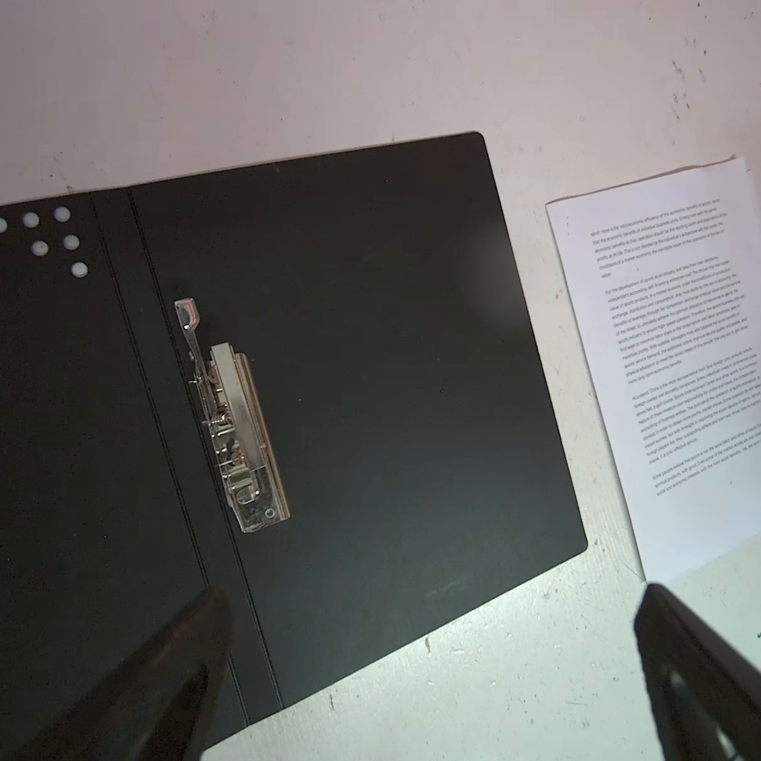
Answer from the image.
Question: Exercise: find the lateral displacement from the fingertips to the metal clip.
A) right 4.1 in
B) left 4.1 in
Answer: B

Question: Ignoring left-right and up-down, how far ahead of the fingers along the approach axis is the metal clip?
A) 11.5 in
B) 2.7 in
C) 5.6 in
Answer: C

